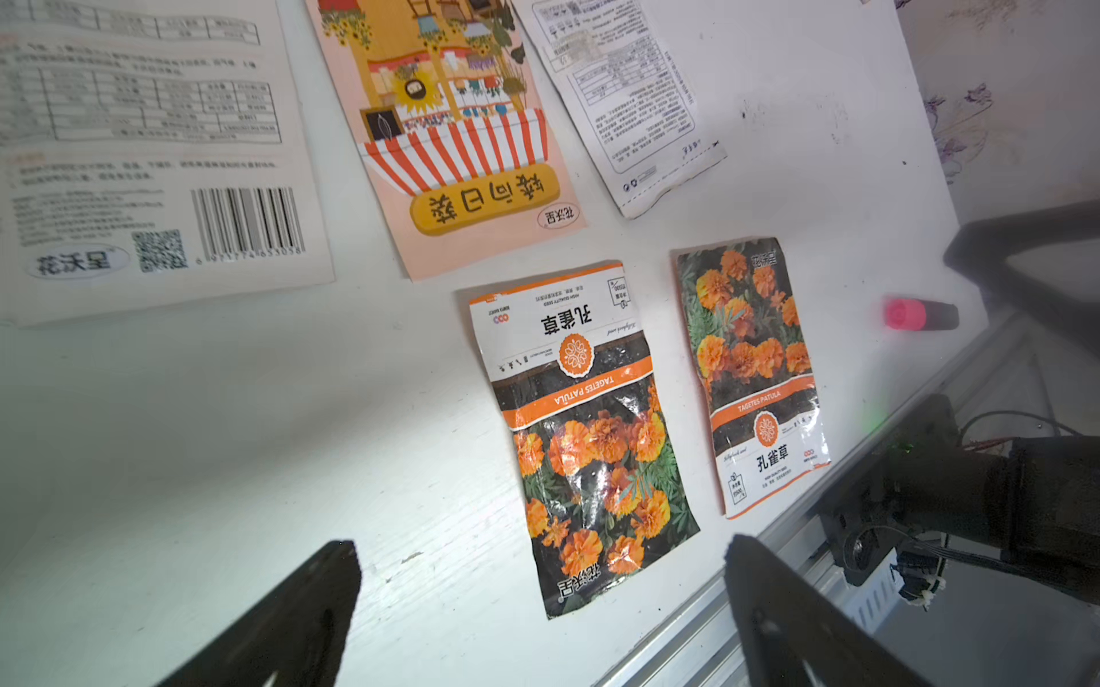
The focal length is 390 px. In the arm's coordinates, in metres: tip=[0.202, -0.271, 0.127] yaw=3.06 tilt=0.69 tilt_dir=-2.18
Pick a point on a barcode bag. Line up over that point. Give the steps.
Barcode bag: at (149, 149)
Spot straight below the gripper: (457, 465)
Gap right in the image ≈ -0.134 m
Gap up in the image ≈ 0.132 m
Image right, in the arm's axes = (cos(yaw), sin(yaw)) = (cos(3.06), sin(3.06)) = (-0.997, 0.082)
Image up, in the arm's axes = (-sin(yaw), cos(yaw)) = (-0.082, -0.997)
Move = gap right × image right + gap up × image up = -0.134 × (-0.997, 0.082) + 0.132 × (-0.082, -0.997) = (0.123, -0.143) m
New position = tip + move = (0.202, -0.271) + (0.123, -0.143) = (0.325, -0.414) m
Distance to move = √(0.123² + (-0.143)²) = 0.189 m
Lined up to begin with (within 0.02 m)? 0.189 ≥ 0.02, so no
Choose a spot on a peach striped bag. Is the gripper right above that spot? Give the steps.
Peach striped bag: at (464, 136)
Spot straight below the gripper: (457, 465)
Gap right in the image ≈ -0.002 m
Gap up in the image ≈ 0.168 m
Image right, in the arm's axes = (cos(yaw), sin(yaw)) = (cos(3.06), sin(3.06)) = (-0.997, 0.082)
Image up, in the arm's axes = (-sin(yaw), cos(yaw)) = (-0.082, -0.997)
Move = gap right × image right + gap up × image up = -0.002 × (-0.997, 0.082) + 0.168 × (-0.082, -0.997) = (-0.012, -0.168) m
New position = tip + move = (0.202, -0.271) + (-0.012, -0.168) = (0.190, -0.439) m
Distance to move = √((-0.012)² + (-0.168)²) = 0.168 m
Lined up (within 0.02 m)? 0.168 ≥ 0.02, so no
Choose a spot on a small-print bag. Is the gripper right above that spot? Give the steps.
Small-print bag: at (631, 101)
Spot straight below the gripper: (457, 465)
Gap right in the image ≈ 0.108 m
Gap up in the image ≈ 0.216 m
Image right, in the arm's axes = (cos(yaw), sin(yaw)) = (cos(3.06), sin(3.06)) = (-0.997, 0.082)
Image up, in the arm's axes = (-sin(yaw), cos(yaw)) = (-0.082, -0.997)
Move = gap right × image right + gap up × image up = 0.108 × (-0.997, 0.082) + 0.216 × (-0.082, -0.997) = (-0.125, -0.206) m
New position = tip + move = (0.202, -0.271) + (-0.125, -0.206) = (0.077, -0.477) m
Distance to move = √((-0.125)² + (-0.206)²) = 0.241 m
Lined up (within 0.02 m)? 0.241 ≥ 0.02, so no
